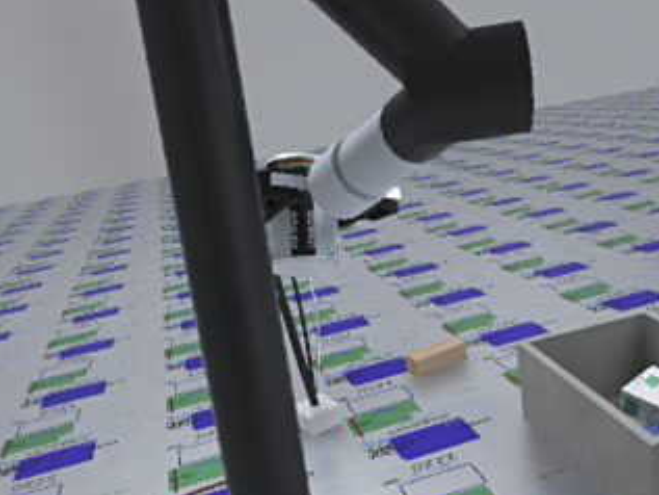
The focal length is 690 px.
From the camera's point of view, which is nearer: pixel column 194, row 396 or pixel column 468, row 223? Pixel column 194, row 396.
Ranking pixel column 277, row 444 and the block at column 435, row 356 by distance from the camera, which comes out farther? The block at column 435, row 356.
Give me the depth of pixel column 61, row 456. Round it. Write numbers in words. One hundred nine centimetres.
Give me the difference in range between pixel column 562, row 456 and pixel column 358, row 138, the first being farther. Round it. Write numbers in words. Twenty-eight centimetres.
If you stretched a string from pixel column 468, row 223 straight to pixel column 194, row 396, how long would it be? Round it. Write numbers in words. One hundred seventeen centimetres.
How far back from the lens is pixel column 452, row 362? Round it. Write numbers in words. One hundred fourteen centimetres.
